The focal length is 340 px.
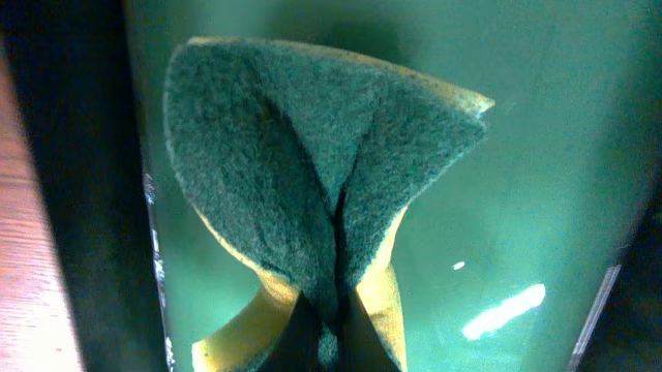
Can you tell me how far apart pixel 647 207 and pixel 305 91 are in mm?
124

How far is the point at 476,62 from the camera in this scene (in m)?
0.109

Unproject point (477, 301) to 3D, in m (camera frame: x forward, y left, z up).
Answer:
(0.138, -0.060, -0.047)

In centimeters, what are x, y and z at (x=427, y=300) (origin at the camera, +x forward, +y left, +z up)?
(13.9, -4.0, -4.7)

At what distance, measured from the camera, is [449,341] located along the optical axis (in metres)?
0.145

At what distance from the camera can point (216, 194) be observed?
3.23 inches

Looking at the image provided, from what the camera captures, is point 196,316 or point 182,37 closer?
point 182,37

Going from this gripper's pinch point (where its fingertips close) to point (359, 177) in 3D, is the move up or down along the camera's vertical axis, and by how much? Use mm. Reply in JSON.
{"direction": "up", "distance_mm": 36}

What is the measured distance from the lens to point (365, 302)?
10.4 cm

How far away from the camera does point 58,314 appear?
15.9 cm

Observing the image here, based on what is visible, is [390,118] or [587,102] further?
[587,102]

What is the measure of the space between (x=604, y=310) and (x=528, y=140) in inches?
2.90

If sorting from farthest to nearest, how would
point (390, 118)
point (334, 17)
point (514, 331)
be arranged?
point (514, 331) → point (334, 17) → point (390, 118)

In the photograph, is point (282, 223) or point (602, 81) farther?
point (602, 81)

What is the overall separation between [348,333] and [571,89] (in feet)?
0.348

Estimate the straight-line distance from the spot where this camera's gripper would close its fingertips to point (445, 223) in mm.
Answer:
58

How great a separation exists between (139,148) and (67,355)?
125 mm

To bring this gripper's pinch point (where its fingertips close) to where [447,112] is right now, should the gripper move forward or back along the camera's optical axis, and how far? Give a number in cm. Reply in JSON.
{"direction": "back", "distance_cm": 1.8}

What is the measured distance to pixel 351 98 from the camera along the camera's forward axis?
78 millimetres

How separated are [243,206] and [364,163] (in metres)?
0.031

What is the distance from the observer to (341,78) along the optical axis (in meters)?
0.077

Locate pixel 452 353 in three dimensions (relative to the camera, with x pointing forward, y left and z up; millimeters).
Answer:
(148, -53, -74)

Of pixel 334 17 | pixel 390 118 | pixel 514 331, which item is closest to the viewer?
pixel 390 118

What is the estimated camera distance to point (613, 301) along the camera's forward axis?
123 mm

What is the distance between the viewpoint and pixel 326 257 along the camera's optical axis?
8.4 cm

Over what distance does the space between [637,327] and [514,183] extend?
0.064m

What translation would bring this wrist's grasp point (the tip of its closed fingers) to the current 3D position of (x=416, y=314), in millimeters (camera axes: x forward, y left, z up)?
(47, -37, -20)
